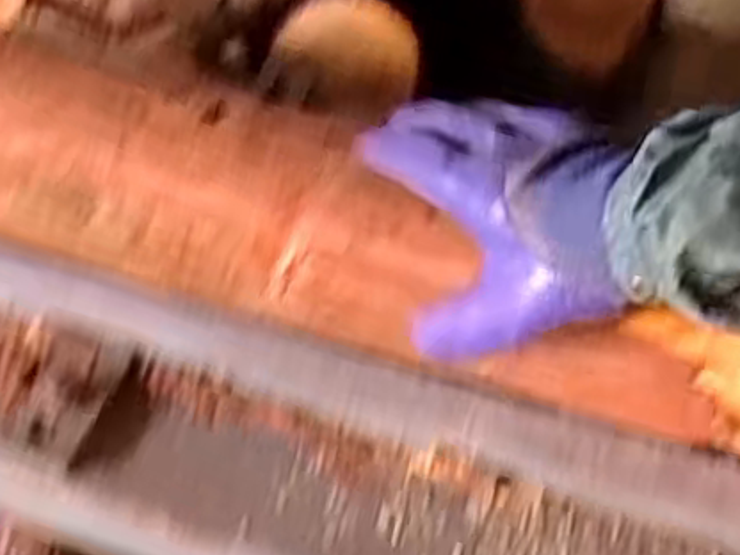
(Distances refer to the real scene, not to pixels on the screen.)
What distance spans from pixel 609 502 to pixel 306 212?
0.21 metres

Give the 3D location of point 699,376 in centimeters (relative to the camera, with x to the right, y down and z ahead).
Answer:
(15.0, 4.5, 51.9)

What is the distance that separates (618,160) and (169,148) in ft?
0.74

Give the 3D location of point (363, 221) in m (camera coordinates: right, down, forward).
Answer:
(-0.003, -0.027, 0.541)

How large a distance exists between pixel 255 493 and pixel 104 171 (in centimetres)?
17.7

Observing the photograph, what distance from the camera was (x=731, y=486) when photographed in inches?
21.59

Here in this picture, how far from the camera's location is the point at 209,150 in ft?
1.83

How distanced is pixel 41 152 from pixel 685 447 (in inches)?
13.78

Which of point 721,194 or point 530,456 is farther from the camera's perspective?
point 530,456

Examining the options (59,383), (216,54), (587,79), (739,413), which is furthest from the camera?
(587,79)

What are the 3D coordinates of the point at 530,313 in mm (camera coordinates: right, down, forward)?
(65, 15, 460)

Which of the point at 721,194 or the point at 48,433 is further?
the point at 48,433

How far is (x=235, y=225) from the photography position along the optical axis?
0.55 meters

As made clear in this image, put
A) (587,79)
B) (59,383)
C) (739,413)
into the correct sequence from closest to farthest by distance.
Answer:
(739,413) < (59,383) < (587,79)

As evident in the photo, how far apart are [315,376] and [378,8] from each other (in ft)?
1.40

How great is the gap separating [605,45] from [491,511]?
0.74 meters

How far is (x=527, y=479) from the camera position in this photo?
569mm

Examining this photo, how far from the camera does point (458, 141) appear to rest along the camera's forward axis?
0.51 meters

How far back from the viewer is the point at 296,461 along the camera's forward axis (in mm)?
573

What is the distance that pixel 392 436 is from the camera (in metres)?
0.59

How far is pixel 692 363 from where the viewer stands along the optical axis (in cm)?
51.7

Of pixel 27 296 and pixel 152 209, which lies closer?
pixel 152 209

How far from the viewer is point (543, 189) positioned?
0.46 meters
